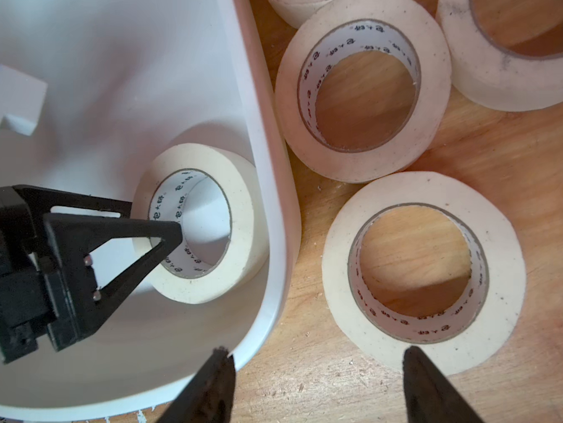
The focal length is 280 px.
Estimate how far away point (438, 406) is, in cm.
6.9
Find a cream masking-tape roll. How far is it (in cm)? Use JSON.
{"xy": [382, 22], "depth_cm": 18.1}
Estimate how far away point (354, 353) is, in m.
0.222
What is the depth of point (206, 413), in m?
0.074
